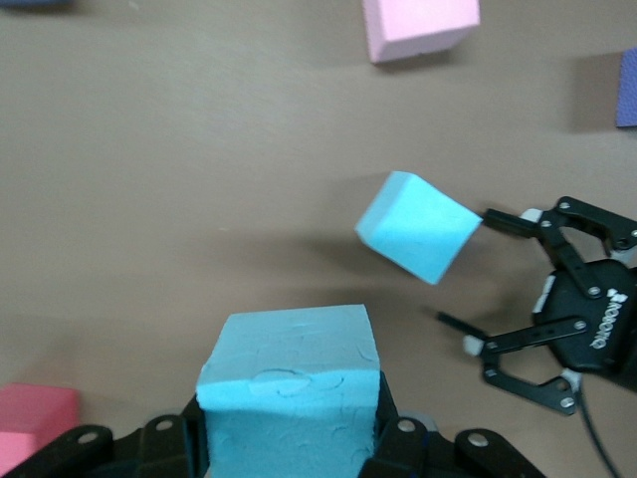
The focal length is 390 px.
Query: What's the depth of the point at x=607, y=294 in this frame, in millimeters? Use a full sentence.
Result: The range from the camera to the point at x=607, y=294 is 256 millimeters.
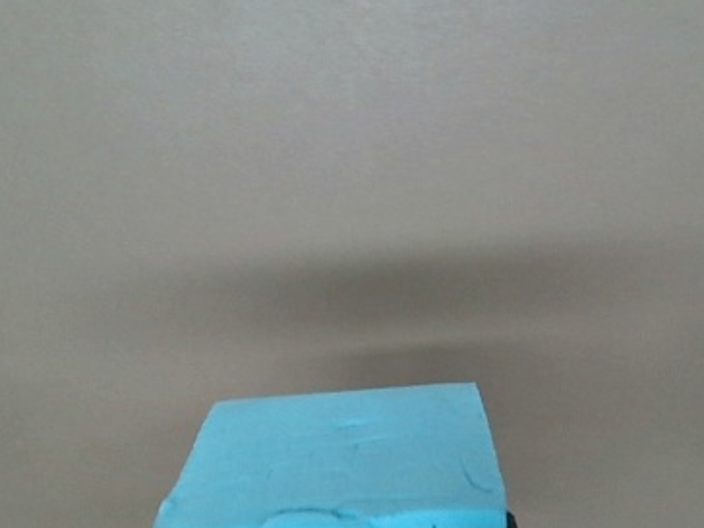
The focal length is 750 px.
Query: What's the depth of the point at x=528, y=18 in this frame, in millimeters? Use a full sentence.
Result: The range from the camera to the point at x=528, y=18 is 301 millimeters.
